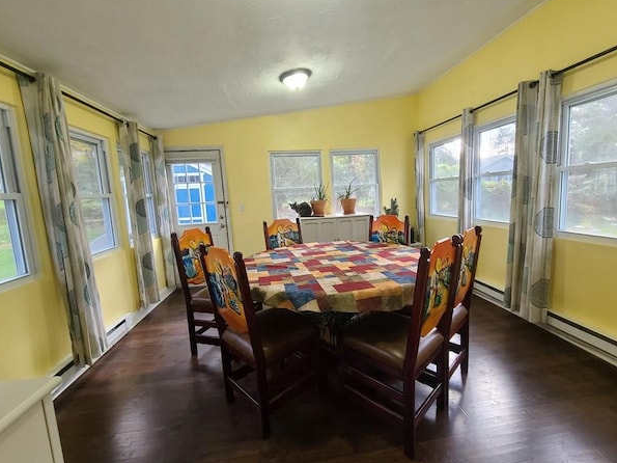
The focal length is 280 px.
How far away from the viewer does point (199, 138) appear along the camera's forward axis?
12.7 feet

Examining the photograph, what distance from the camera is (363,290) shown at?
4.65 ft

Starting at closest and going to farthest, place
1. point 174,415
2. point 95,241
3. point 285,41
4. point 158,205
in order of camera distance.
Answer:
1. point 174,415
2. point 285,41
3. point 95,241
4. point 158,205

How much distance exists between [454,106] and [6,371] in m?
4.62

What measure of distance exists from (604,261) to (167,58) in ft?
11.3

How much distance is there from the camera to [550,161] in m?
2.21

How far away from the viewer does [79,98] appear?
230 cm

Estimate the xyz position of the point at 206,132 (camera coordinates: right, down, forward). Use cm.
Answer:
(-141, -138, 388)

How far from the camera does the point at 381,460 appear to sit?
52.0 inches

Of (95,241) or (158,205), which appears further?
(158,205)

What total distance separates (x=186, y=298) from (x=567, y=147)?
10.7 feet

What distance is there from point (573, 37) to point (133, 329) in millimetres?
4458

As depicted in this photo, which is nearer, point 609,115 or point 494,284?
point 609,115

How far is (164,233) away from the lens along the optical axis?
3.70 m

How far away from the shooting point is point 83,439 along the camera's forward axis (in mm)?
1532

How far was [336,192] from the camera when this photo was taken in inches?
169

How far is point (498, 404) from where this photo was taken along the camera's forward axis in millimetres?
1609

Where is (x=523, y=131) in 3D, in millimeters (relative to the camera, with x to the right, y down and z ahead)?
(1866, -872, 2406)

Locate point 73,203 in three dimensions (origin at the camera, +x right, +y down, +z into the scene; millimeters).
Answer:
(-1665, -197, 2002)

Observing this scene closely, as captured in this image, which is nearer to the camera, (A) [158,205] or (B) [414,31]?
(B) [414,31]

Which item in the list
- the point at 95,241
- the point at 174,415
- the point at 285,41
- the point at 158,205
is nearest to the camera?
the point at 174,415

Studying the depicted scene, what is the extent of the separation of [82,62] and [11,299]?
61.7 inches

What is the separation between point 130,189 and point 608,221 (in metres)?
4.25
